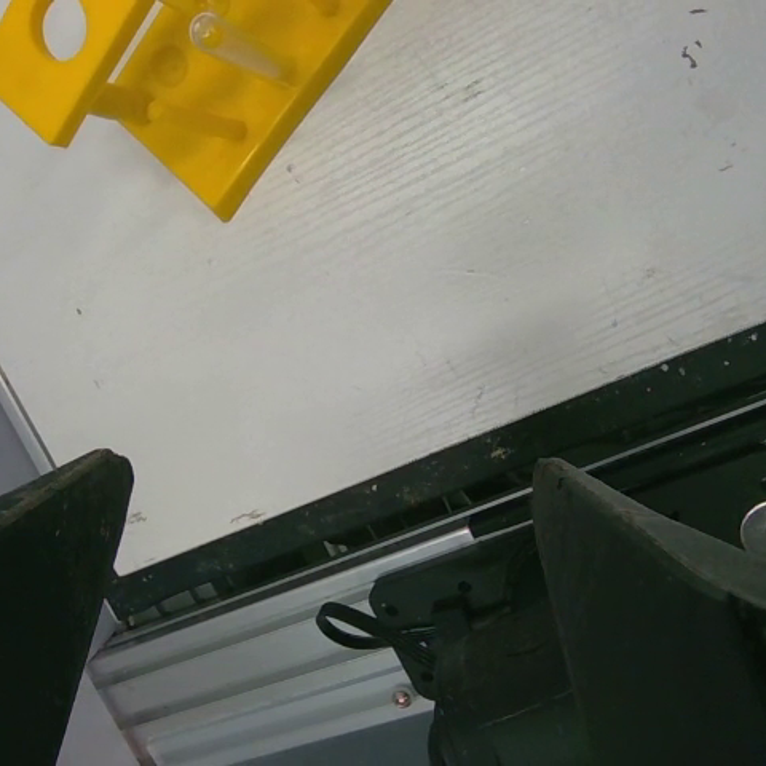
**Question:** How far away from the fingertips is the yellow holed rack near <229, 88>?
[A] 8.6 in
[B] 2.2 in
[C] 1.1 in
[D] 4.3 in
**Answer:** A

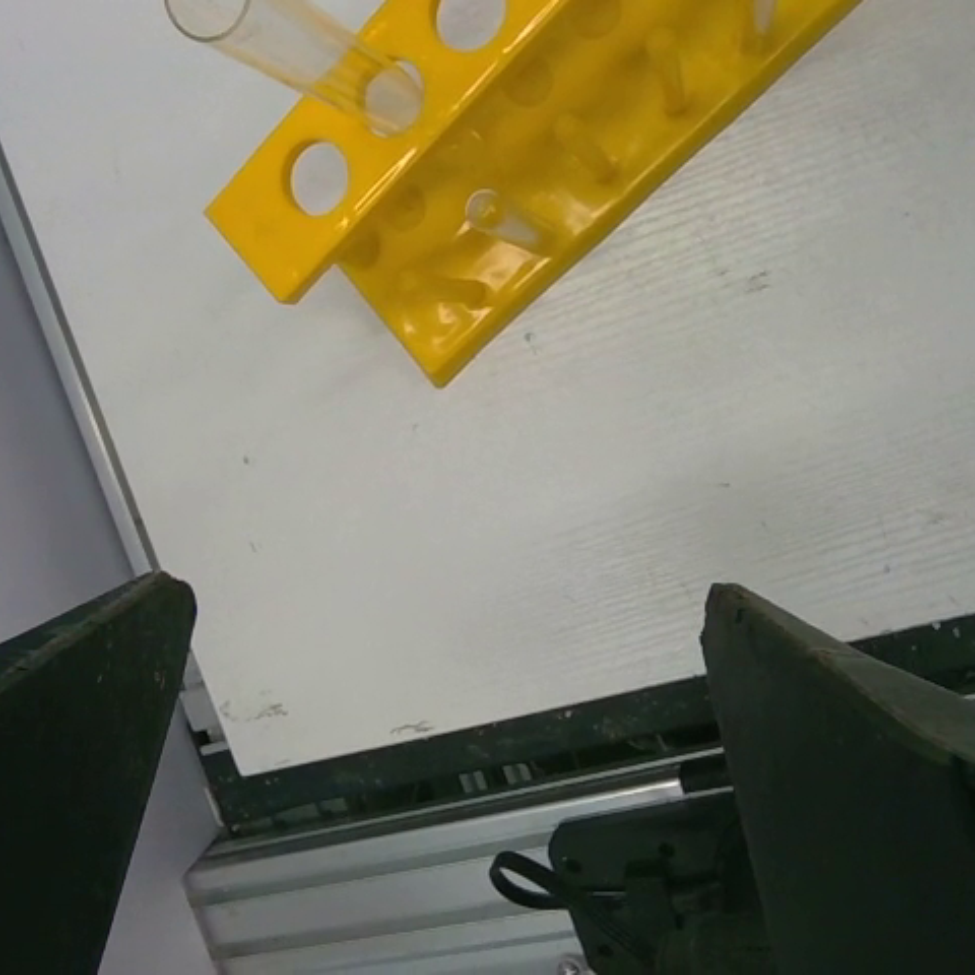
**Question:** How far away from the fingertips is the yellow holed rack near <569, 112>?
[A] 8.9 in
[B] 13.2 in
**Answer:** A

